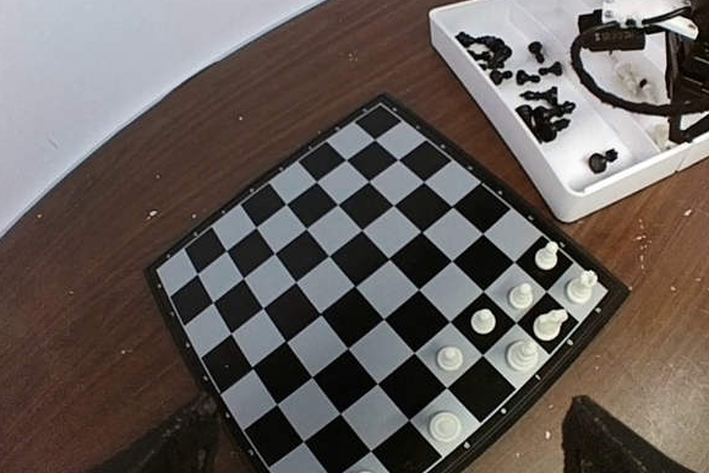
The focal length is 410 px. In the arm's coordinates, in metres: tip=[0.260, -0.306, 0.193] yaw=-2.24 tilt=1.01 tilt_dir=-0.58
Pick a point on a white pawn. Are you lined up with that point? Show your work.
White pawn: pixel (579, 287)
Where the gripper would land, going straight down: (427, 440)
Offset right in the image ≈ 0.108 m
Offset up in the image ≈ 0.093 m
Image right, in the arm's axes = (cos(yaw), sin(yaw)) = (cos(-2.24), sin(-2.24)) = (-0.620, -0.784)
Image up, in the arm's axes = (-sin(yaw), cos(yaw)) = (0.784, -0.620)
Move = offset right × image right + offset up × image up = 0.108 × (-0.620, -0.784) + 0.093 × (0.784, -0.620) = (0.006, -0.142) m
New position = tip + move = (0.260, -0.306) + (0.006, -0.142) = (0.266, -0.448) m
Distance to move = √(0.006² + (-0.142)²) = 0.142 m
Lined up (within 0.02 m)? 0.142 ≥ 0.02, so no
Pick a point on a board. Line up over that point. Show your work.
Board: pixel (312, 302)
Where the gripper would land, going straight down: (427, 440)
Offset right in the image ≈ -0.078 m
Offset up in the image ≈ 0.096 m
Image right, in the arm's axes = (cos(yaw), sin(yaw)) = (cos(-2.24), sin(-2.24)) = (-0.620, -0.784)
Image up, in the arm's axes = (-sin(yaw), cos(yaw)) = (0.784, -0.620)
Move = offset right × image right + offset up × image up = -0.078 × (-0.620, -0.784) + 0.096 × (0.784, -0.620) = (0.124, 0.002) m
New position = tip + move = (0.260, -0.306) + (0.124, 0.002) = (0.384, -0.304) m
Distance to move = √(0.124² + 0.002²) = 0.124 m
Lined up before moving (within 0.02 m)? 0.124 ≥ 0.02, so no
